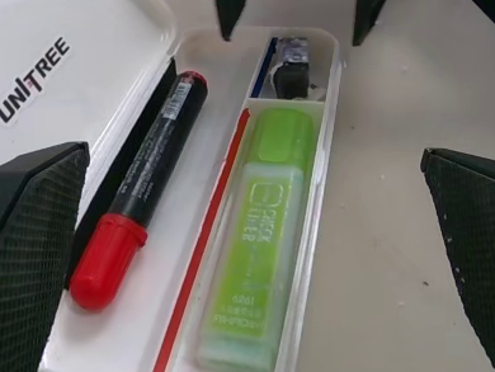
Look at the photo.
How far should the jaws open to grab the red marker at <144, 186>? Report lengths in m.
0.016 meters
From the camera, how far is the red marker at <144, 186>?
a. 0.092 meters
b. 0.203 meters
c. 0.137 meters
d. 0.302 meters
b
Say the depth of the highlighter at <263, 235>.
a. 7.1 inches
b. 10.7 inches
a
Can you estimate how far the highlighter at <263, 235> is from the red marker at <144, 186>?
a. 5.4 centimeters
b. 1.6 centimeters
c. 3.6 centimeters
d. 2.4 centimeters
a
